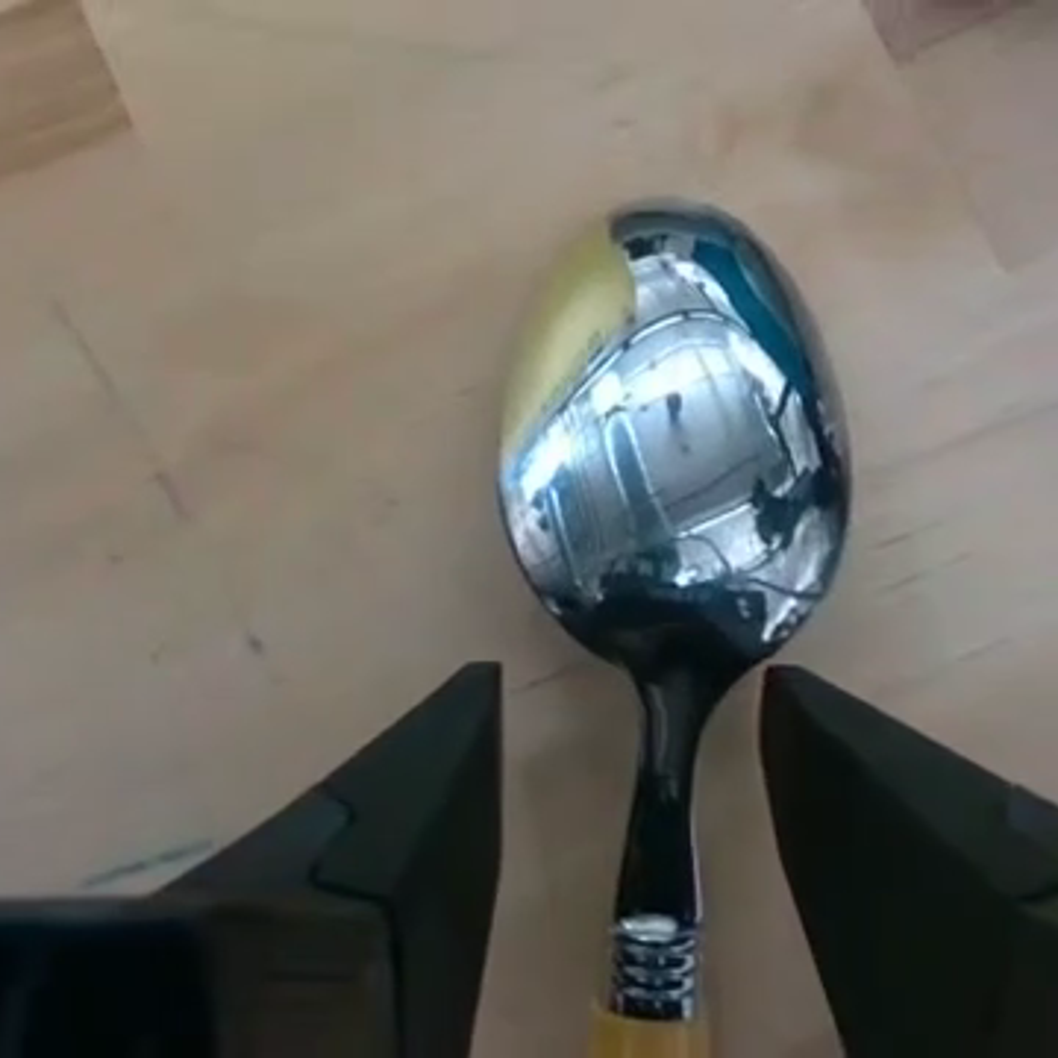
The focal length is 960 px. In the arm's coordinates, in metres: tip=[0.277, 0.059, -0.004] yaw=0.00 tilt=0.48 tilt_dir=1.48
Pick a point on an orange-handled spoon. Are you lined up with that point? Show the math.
Orange-handled spoon: at (674, 442)
Spot straight below the gripper: (637, 703)
Gap right in the image ≈ 0.003 m
Gap up in the image ≈ 0.028 m
Image right, in the arm's axes = (cos(yaw), sin(yaw)) = (cos(0.00), sin(0.00)) = (1.000, 0.000)
Image up, in the arm's axes = (-sin(yaw), cos(yaw)) = (0.000, 1.000)
Move = gap right × image right + gap up × image up = 0.003 × (1.000, 0.000) + 0.028 × (0.000, 1.000) = (0.003, 0.028) m
Target = tip + move = (0.277, 0.059) + (0.003, 0.028) = (0.280, 0.087) m
Distance to move = √(0.003² + 0.028²) = 0.028 m
Lined up (within 0.02 m)? 0.028 ≥ 0.02, so no
